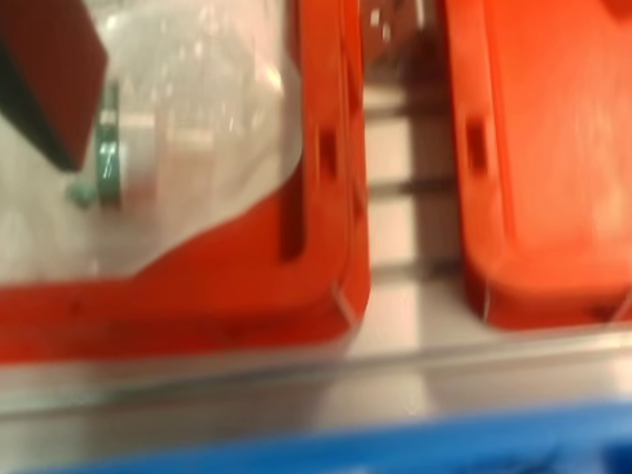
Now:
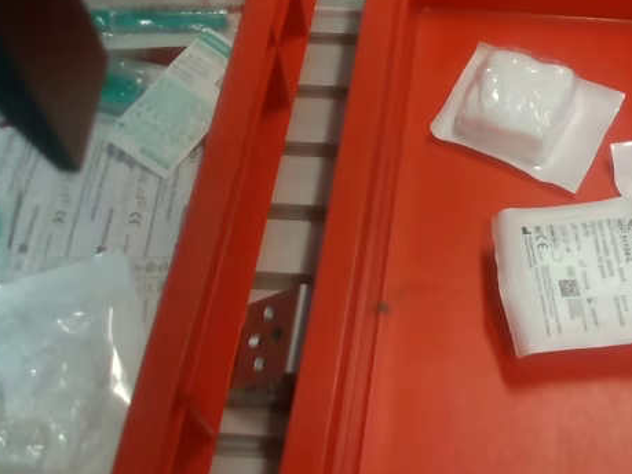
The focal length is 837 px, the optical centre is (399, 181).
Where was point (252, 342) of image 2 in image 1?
[374, 20]
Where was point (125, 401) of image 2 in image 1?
[275, 85]
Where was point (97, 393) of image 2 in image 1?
[245, 86]
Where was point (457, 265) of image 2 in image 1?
out of view
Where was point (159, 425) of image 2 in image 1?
[333, 64]
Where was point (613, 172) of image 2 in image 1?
out of view
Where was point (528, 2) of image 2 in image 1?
out of view
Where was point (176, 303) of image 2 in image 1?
out of view
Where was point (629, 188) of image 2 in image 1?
out of view
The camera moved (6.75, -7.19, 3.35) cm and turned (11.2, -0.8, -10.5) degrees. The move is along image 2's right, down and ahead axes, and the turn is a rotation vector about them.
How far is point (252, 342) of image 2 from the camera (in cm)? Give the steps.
Match in image 1: (374, 20)
Lens distortion: small
Corrected for the turn = (374, 20) rotated by (-11.2, 0.8, 10.5) degrees = (400, 184)
Disparity in y = 184 - 342 = -158 px
Pixels from centre = 184 - 181 = 3 px
Depth = (focal length × move down - pixels from centre × move ahead) / disparity = (837 × (-7.19) - 3 × 3.35) / (-158) = (-6018.03 - 10.05) / (-158) = -6028.08 / (-158) = 38.2 cm
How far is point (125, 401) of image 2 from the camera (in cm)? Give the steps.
Match in image 1: (275, 85)
Lens distortion: small
Corrected for the turn = (275, 85) rotated by (-11.2, 0.8, 10.5) degrees = (292, 229)
Disparity in y = 229 - 401 = -172 px
Pixels from centre = 229 - 181 = 48 px
Depth = (focal length × move down - pixels from centre × move ahead) / disparity = (837 × (-7.19) - 48 × 3.35) / (-172) = (-6018.03 - 160.8) / (-172) = -6178.83 / (-172) = 35.9 cm
